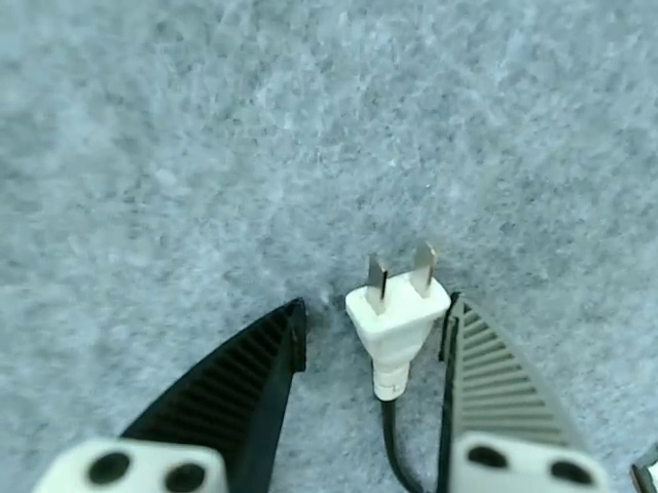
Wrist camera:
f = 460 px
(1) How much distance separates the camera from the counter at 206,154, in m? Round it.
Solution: Approximately 0.09m.
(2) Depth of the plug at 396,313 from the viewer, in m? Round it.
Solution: Approximately 0.11m.
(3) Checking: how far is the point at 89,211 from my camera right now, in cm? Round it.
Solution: Approximately 9cm.
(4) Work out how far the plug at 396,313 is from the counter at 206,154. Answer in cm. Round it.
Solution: Approximately 6cm.
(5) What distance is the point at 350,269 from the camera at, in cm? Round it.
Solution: Approximately 11cm.
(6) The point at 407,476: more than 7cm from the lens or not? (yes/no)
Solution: Yes.
